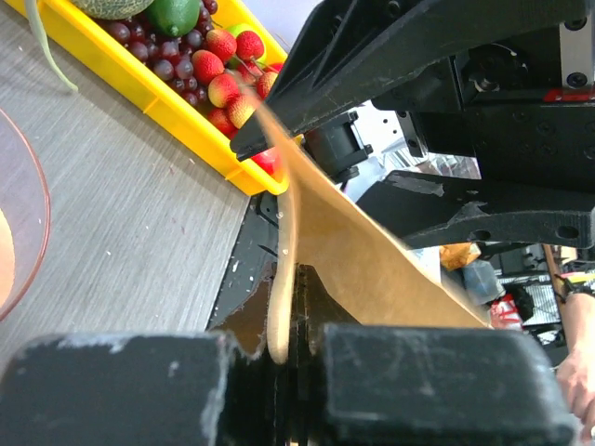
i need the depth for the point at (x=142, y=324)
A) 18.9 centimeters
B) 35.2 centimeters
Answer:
B) 35.2 centimeters
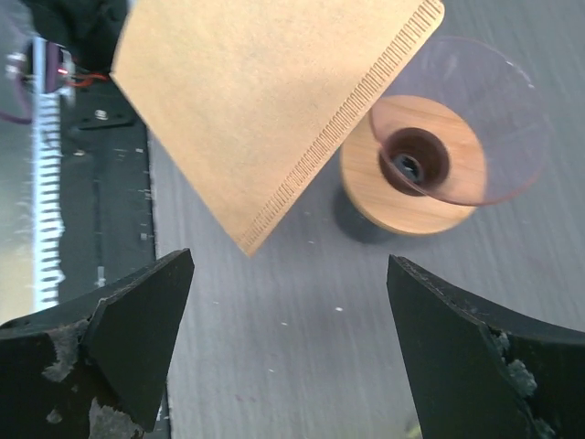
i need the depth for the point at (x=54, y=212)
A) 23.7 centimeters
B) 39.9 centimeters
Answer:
B) 39.9 centimeters
